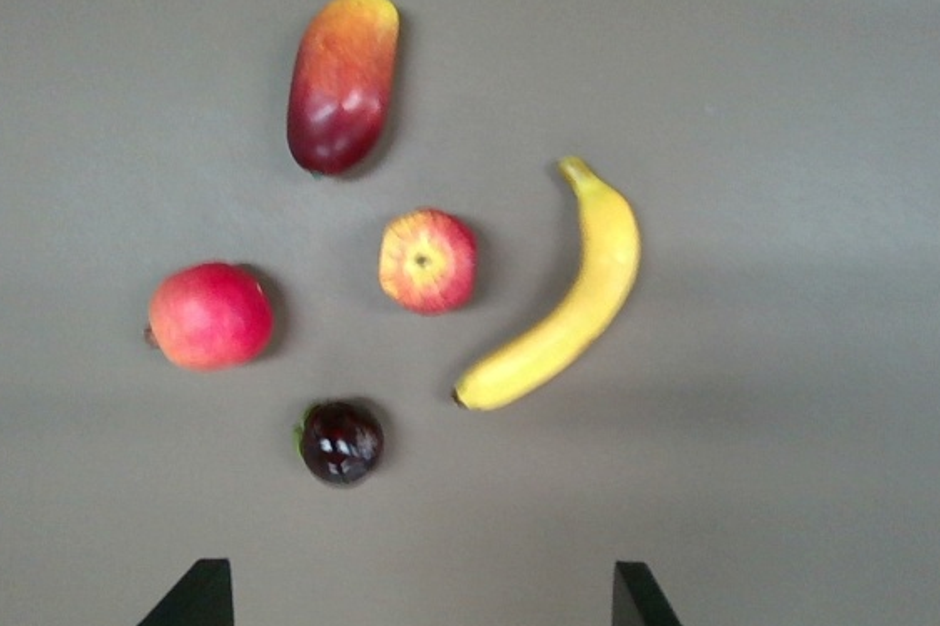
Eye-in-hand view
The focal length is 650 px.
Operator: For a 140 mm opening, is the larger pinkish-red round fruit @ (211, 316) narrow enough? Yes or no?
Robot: Yes.
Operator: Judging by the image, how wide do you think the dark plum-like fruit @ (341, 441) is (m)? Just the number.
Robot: 0.058
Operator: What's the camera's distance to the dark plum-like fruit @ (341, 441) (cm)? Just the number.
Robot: 44.9
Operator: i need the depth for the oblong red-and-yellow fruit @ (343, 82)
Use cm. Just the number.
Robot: 40.7
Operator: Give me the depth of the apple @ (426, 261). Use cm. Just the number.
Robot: 41.4
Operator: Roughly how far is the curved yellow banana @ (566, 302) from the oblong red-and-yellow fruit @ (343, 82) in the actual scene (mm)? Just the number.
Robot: 204
